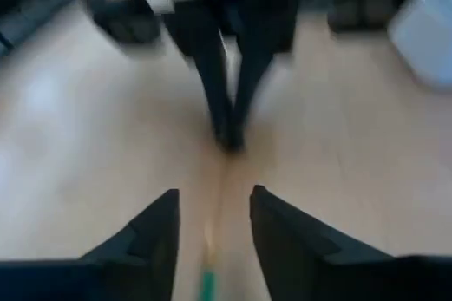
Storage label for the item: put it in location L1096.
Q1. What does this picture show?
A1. It is a blurry close view of a pale, shiny surface, with two dark gripper fingers at the bottom, a thin object with a coloured end between them, and another dark pincer-like shape at the top.

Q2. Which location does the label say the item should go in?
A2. Location L1096.

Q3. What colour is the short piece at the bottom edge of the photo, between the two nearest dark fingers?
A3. It is green.

Q4. The distance from the gripper fingertips to the green handle at (207, 282) is what?
A4. 1.5 in.

